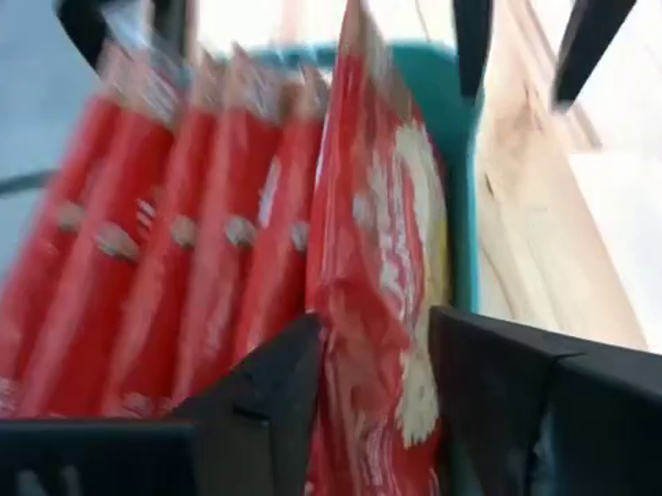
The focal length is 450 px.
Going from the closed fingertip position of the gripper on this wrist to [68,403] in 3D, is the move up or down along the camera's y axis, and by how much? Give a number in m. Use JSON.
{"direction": "down", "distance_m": 0.025}

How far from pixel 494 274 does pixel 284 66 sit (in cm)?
13.9

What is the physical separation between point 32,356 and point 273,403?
0.343 ft

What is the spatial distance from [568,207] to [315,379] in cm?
19.4

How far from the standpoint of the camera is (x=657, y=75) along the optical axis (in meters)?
0.250

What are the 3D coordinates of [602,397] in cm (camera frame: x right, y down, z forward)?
(3.0, 1.7, 4.9)

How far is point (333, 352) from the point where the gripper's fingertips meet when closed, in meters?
0.015

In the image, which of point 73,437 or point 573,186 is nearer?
point 73,437

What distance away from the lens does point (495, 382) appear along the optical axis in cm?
7.1

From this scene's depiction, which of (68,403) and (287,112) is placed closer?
(68,403)

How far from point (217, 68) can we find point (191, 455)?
17.6 centimetres

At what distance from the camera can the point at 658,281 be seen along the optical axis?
0.680 feet

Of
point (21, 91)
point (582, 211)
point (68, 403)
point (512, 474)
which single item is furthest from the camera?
point (21, 91)

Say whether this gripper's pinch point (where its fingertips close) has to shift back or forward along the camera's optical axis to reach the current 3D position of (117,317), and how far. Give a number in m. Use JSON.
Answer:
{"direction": "forward", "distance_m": 0.036}

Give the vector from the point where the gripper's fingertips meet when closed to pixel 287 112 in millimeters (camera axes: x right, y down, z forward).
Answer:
(-27, -74, 69)

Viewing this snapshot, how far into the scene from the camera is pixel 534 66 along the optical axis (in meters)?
0.269

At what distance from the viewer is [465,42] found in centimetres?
13.0

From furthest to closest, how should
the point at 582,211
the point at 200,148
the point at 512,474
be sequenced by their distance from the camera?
the point at 582,211 > the point at 200,148 > the point at 512,474

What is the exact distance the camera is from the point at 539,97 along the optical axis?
259 millimetres

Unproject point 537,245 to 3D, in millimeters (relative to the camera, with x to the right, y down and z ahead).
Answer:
(103, -1, 223)

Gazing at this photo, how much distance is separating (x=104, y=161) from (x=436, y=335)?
12.8 centimetres

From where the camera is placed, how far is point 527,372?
65 mm

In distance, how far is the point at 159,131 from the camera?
16.7cm

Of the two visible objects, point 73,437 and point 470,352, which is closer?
point 73,437

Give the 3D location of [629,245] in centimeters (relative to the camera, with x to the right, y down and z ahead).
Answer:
(14.5, -0.1, 21.5)

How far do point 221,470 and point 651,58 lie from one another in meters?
0.317

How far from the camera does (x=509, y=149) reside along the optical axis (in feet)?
0.812
